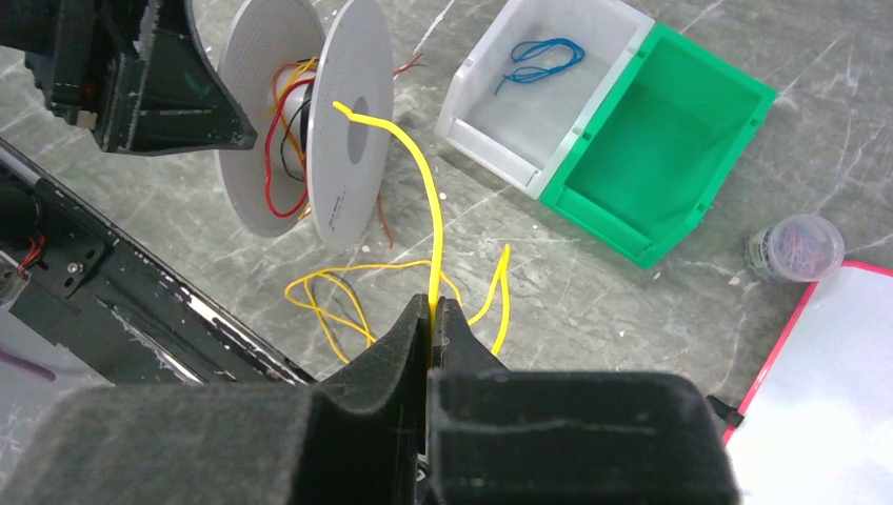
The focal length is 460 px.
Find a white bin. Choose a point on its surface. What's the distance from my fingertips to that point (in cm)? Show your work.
Where the fingertips would meet: pixel (436, 307), depth ≈ 14.9 cm
White bin: pixel (513, 128), depth ≈ 47.1 cm
Forward = object depth − fingertip depth = 47.1 − 14.9 = 32.2 cm
Right of the fingertips ≈ 6.6 cm
Down from the fingertips ≈ -14.4 cm
Straight-line distance = √(forward² + right² + down²) = √(32.2² + 6.6² + (-14.4)²) = 35.9 cm
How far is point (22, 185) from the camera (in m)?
0.477
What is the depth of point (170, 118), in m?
0.235
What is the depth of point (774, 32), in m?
0.475
